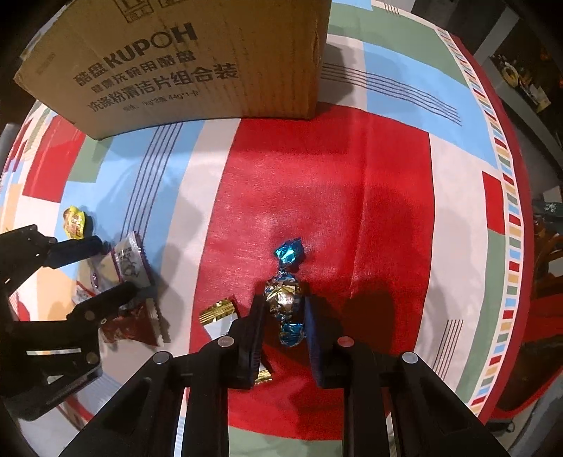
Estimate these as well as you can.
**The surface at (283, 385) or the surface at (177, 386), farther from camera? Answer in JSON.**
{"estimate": "surface at (283, 385)"}

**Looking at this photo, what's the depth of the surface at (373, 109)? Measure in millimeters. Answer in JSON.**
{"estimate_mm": 146}

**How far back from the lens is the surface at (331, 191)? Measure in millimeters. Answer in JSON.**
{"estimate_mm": 138}

